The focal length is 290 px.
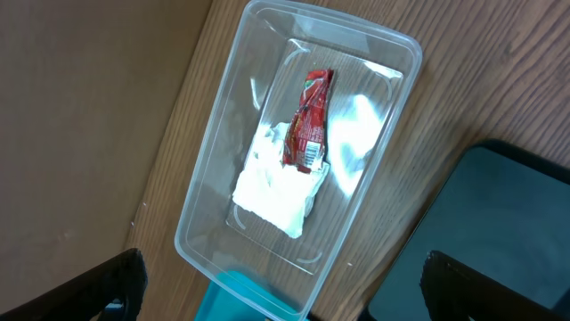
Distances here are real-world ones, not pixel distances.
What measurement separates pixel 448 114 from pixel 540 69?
0.091m

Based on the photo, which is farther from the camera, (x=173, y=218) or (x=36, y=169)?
(x=173, y=218)

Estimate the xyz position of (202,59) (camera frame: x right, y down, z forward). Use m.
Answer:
(-0.123, -0.154, 0.443)

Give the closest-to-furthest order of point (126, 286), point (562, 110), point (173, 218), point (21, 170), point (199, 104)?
point (126, 286) → point (562, 110) → point (21, 170) → point (199, 104) → point (173, 218)

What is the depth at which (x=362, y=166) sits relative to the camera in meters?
0.365

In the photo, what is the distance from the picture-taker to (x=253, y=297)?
0.426m

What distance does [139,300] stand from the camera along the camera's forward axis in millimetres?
94

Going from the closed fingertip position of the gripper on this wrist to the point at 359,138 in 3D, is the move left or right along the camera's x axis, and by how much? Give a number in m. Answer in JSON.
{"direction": "right", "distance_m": 0.097}

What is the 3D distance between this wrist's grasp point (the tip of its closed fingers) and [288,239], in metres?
0.328

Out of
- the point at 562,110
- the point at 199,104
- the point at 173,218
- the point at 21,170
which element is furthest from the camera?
the point at 173,218

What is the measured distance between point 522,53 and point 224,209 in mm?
408

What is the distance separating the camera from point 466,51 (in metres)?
0.313

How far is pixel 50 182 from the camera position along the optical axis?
1.170 ft

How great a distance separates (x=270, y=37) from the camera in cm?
35.3

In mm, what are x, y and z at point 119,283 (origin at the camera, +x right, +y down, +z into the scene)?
(-46, 35, 81)

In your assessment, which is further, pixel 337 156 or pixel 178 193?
pixel 178 193

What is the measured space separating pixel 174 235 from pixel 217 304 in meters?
0.135

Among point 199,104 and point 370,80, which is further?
point 199,104

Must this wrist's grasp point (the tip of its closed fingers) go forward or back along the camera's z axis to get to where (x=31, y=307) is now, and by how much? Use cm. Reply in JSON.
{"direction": "back", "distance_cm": 3.6}

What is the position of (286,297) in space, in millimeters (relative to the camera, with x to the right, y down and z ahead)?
(6, 202, 421)

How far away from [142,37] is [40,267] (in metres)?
0.354

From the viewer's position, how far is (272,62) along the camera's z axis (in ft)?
1.248

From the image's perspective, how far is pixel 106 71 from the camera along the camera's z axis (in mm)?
347

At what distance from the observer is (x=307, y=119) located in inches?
14.40

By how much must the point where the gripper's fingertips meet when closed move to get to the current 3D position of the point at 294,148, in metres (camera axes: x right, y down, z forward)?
(0.015, -0.049, 0.276)

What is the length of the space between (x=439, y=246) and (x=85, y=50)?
459mm

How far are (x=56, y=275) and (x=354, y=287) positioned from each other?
17.65 inches
